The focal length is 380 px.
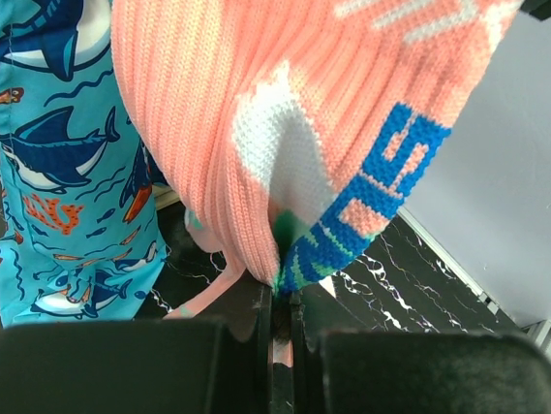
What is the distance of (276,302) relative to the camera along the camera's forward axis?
0.100 m

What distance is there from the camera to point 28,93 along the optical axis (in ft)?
0.590

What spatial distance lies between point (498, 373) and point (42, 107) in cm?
21.3

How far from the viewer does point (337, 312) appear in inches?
3.56

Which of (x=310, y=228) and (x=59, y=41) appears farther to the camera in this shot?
(x=59, y=41)

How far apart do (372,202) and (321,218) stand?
12 millimetres

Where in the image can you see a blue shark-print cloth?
[60, 143]

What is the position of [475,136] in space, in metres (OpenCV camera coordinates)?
(0.300, -0.106, 0.553)

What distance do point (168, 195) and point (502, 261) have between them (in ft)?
1.746

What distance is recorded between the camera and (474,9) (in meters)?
0.065

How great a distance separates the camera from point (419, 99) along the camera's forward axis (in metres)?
0.071

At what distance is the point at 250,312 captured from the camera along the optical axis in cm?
8.7

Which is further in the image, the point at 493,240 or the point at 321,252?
the point at 493,240

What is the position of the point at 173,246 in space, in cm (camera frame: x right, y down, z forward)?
(-12.7, 5.0, 47.5)

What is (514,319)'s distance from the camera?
2.035 ft

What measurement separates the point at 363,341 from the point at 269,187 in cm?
5.6

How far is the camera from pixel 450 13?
67 mm

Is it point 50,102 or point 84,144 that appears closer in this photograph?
point 50,102
